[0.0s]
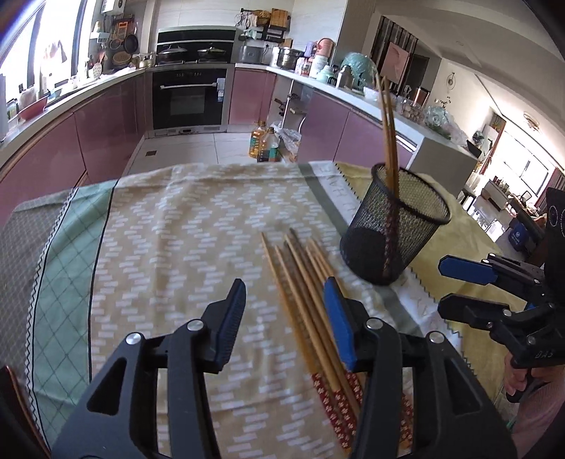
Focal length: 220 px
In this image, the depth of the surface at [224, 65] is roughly 162.7 centimetres.
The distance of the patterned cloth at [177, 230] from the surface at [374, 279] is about 19.7 centimetres.
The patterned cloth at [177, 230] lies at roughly 19.7 centimetres from the camera.
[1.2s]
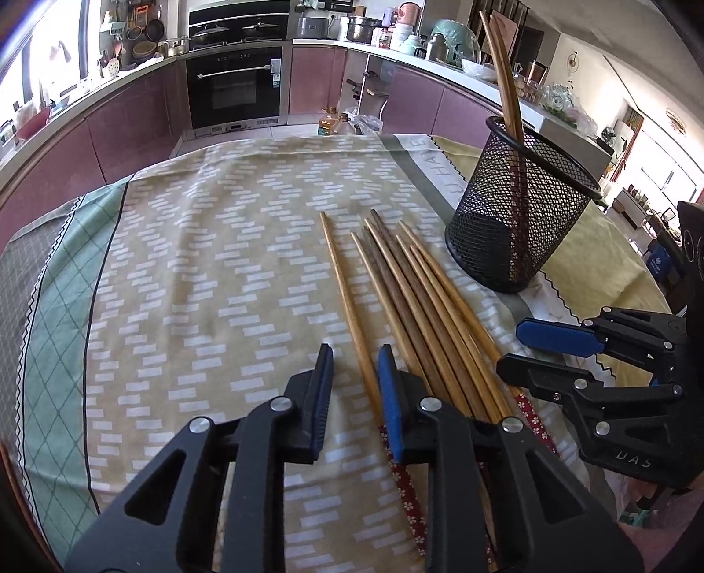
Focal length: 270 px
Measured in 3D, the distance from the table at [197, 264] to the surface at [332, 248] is 8.8 centimetres.
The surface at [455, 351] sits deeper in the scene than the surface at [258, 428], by 7.0 centimetres.
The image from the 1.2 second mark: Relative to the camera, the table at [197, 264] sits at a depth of 15.1 centimetres.
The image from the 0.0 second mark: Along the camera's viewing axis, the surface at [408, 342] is 6.4 centimetres out.
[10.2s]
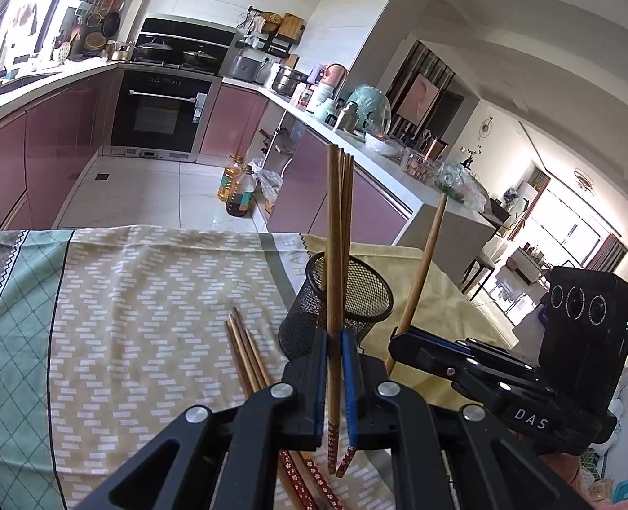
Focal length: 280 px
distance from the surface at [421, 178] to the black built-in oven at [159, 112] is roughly 202.5 centimetres
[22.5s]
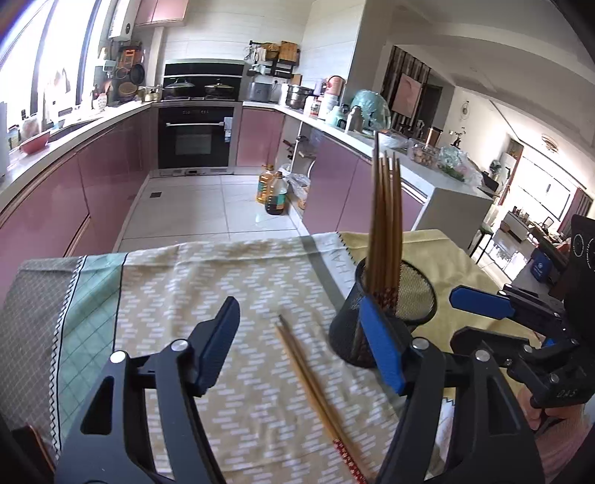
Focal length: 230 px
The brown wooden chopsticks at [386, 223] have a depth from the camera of 21.9 centimetres.
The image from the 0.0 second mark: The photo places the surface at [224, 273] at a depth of 17.8 centimetres.
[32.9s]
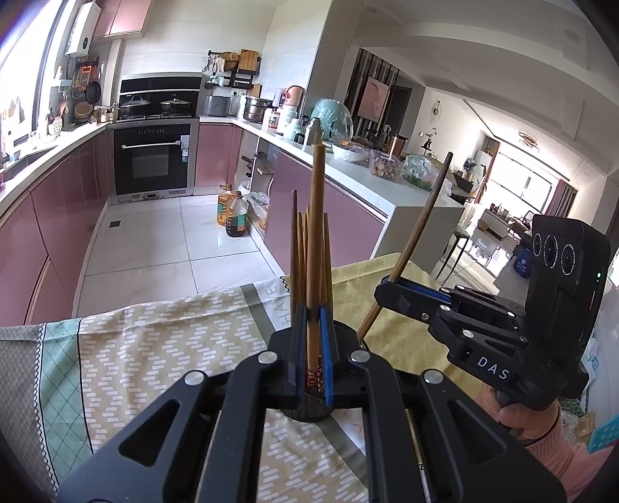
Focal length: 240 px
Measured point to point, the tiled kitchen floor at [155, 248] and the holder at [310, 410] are 165.6 centimetres apart.
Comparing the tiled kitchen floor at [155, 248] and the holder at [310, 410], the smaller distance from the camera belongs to the holder.
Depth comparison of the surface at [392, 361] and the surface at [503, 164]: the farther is the surface at [503, 164].
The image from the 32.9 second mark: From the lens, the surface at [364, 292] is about 44.1 centimetres away.
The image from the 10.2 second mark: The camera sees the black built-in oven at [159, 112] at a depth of 176.2 centimetres.
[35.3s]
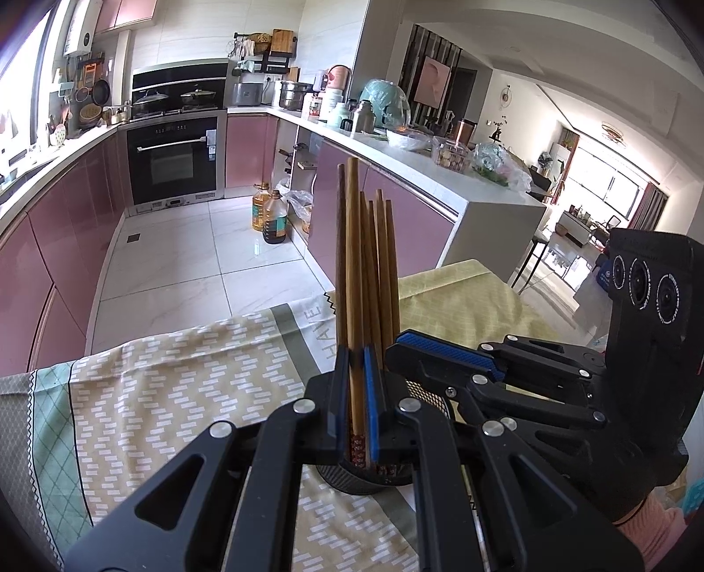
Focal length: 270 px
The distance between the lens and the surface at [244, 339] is 28.0 centimetres.
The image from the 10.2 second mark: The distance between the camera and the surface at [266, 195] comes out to 170.1 centimetres.
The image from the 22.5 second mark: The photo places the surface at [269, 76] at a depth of 217.8 centimetres.
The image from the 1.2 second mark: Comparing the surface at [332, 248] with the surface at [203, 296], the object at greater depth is the surface at [332, 248].
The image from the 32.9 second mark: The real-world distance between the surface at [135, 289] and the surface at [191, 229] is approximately 73.5 centimetres.
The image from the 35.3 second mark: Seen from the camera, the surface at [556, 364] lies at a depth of 11.3 centimetres.
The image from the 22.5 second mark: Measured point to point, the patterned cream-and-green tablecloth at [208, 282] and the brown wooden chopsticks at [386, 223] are 22.2 centimetres apart.
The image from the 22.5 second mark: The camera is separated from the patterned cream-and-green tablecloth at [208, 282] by 27.3 centimetres.
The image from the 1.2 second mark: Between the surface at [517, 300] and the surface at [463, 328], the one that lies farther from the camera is the surface at [517, 300].
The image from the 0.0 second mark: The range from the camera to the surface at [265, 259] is 19.7 centimetres.
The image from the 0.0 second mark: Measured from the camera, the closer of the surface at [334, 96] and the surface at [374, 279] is the surface at [374, 279].
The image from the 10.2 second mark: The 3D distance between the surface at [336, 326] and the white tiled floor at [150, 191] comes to 196.1 centimetres.
